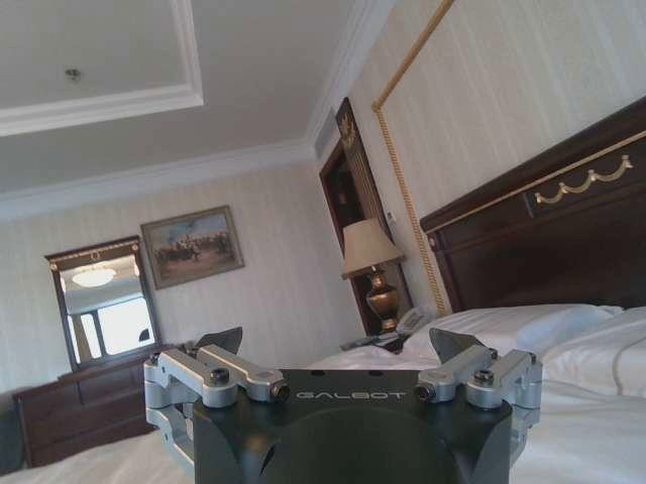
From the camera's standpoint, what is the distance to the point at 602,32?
1.089 metres

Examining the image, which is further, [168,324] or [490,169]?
[168,324]

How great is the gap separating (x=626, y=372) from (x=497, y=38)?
122.0 centimetres

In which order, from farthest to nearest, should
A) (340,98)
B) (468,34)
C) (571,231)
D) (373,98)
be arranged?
(340,98)
(373,98)
(468,34)
(571,231)

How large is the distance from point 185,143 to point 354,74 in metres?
1.543

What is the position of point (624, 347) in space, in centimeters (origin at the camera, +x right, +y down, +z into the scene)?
(60.0, 20.2, 76.9)

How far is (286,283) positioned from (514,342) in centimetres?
266.4

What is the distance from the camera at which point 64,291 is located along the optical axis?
3.210 metres

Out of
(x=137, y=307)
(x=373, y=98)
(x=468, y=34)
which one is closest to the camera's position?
(x=468, y=34)

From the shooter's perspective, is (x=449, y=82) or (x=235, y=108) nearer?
(x=449, y=82)

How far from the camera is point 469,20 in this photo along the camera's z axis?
5.046 ft

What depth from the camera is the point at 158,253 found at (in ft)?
11.332

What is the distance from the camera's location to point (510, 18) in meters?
1.361

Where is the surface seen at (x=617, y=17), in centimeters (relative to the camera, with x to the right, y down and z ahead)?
(79.4, -60.5, 104.7)

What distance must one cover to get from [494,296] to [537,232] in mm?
434

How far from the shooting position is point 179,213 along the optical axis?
11.683 feet

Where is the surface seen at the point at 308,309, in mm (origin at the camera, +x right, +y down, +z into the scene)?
(-94, 595, 3655)

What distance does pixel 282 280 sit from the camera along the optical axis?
11.990 ft

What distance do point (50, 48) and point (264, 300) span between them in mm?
2356

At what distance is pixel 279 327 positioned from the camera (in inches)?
140.45

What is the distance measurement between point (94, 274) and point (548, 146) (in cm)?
334.6

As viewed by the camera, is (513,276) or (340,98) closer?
(513,276)

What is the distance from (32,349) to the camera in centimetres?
310.5
